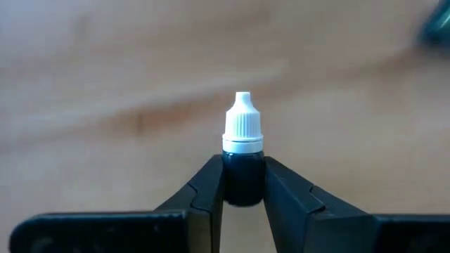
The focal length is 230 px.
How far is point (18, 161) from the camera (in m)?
0.124
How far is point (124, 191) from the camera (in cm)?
12.4
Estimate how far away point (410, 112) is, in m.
0.120
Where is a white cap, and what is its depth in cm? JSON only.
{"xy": [242, 136], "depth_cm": 9.5}
